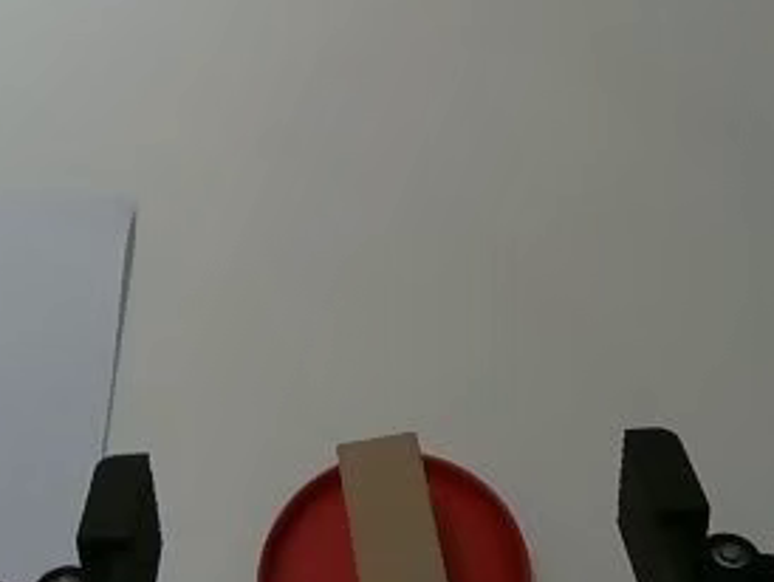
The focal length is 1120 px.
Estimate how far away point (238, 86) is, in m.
0.39
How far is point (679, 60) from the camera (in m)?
0.38
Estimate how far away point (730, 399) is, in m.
0.30
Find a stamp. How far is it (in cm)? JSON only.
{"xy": [391, 560], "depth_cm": 23.6}
